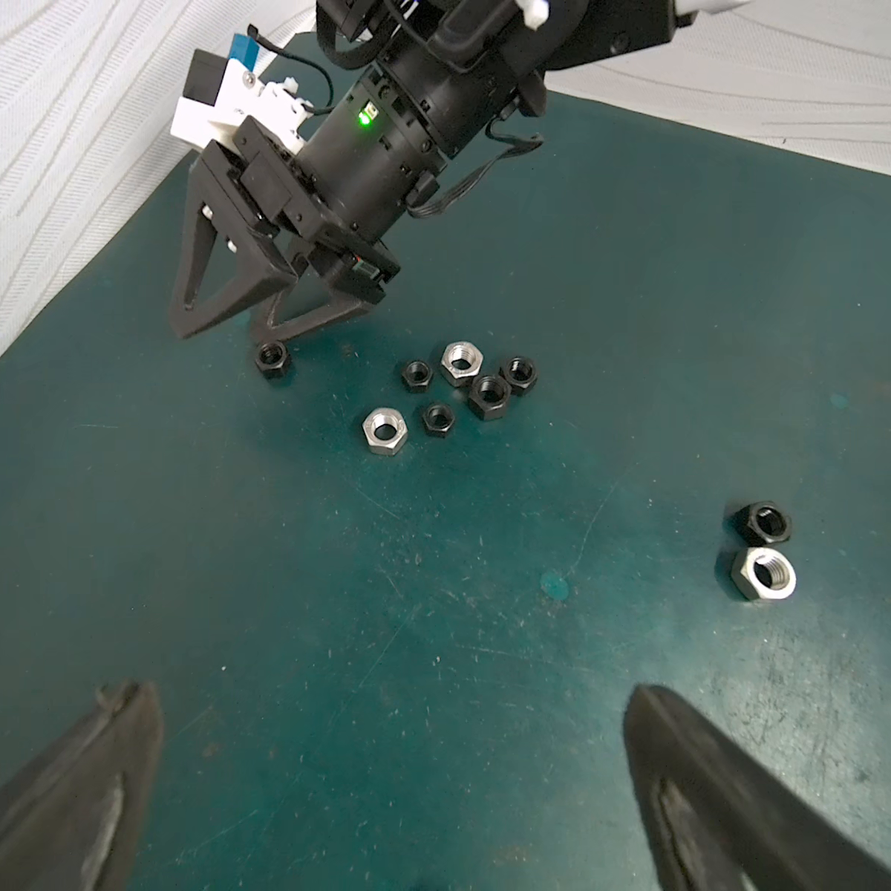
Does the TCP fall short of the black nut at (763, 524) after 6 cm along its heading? Yep.
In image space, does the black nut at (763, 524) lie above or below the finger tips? Above.
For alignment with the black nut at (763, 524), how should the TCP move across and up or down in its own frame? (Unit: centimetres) Right: 19.7 cm, then down: 7.3 cm.
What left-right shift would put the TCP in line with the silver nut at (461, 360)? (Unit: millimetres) Right: 44 mm.
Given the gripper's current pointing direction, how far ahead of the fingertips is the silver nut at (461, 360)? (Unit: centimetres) 23.7 cm.
